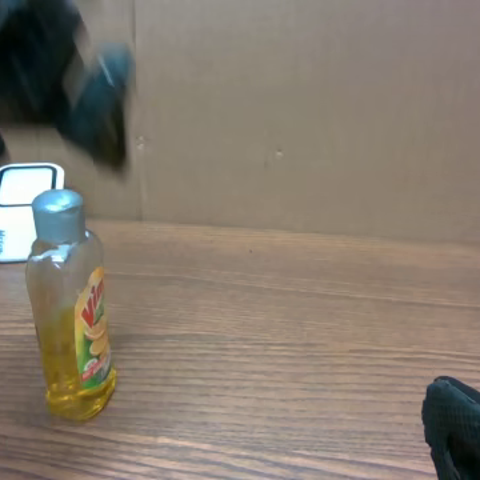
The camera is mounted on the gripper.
hand lateral shift for the yellow bottle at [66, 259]: Left 9.6 centimeters.
